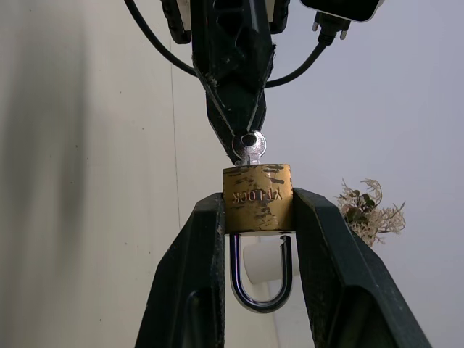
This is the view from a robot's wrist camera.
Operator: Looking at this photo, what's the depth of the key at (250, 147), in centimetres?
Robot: 10.7 cm
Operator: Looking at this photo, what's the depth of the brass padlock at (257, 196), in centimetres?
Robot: 9.3 cm
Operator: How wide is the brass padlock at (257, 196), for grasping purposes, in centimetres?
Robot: 2.3 cm
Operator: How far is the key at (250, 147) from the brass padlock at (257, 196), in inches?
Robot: 0.9 in
